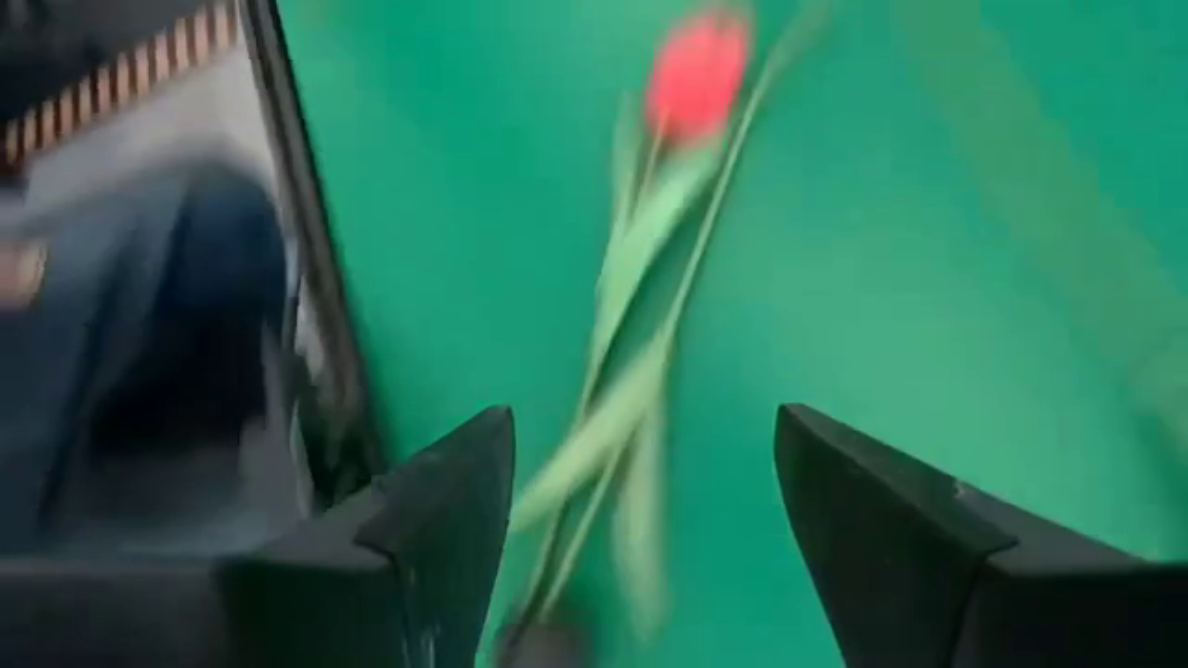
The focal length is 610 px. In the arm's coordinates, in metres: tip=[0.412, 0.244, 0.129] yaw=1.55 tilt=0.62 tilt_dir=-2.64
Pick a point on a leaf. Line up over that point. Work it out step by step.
Leaf: pixel (604, 433)
Going straight down, the gripper lands at: (734, 431)
Gap right in the image ≈ -0.052 m
Gap up in the image ≈ -0.001 m
Image right, in the arm's axes = (cos(yaw), sin(yaw)) = (cos(1.55), sin(1.55)) = (0.021, 1.000)
Image up, in the arm's axes = (-sin(yaw), cos(yaw)) = (-1.000, 0.021)
Move = gap right * image right + gap up * image up = -0.052 * (0.021, 1.000) + (-0.001) * (-1.000, 0.021) = (0.000, -0.052) m
Target = tip + move = (0.412, 0.244) + (0.000, -0.052) = (0.412, 0.192) m
Distance to move = sqrt(0.000^2 + (-0.052)^2) = 0.052 m
Lined up already (within 0.02 m)? 0.052 >= 0.02, so no
